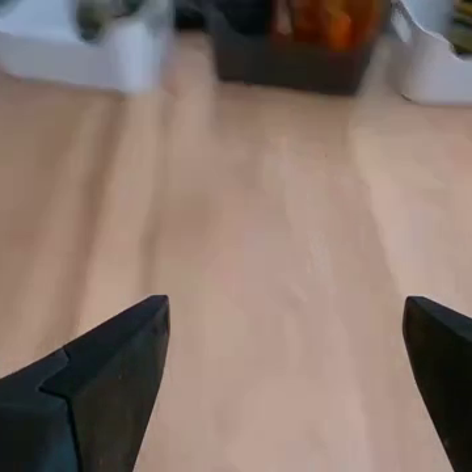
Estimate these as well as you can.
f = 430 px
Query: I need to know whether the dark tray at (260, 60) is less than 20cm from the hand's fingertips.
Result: Nope.
